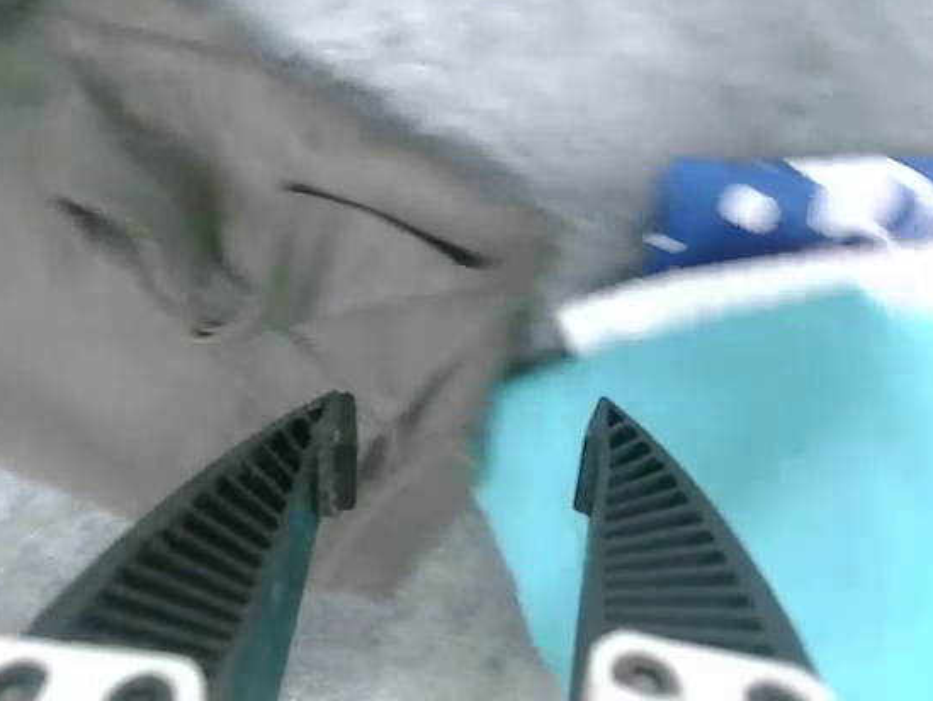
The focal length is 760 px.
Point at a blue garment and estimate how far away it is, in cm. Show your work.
Position in the image: (806, 210)
Opposite edges: (789, 160), (791, 252)
Size in pixels = sqrt((791 - 789)^2 + (252 - 160)^2) = 92 px
True size: about 2.6 cm
Depth = focal length * true size / size in pixels = 760 * 2.6 / 92 = 21.5 cm
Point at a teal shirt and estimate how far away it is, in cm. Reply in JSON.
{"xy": [704, 448], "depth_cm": 18.2}
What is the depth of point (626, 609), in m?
0.084
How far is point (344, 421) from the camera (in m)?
0.126
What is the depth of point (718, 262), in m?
0.211
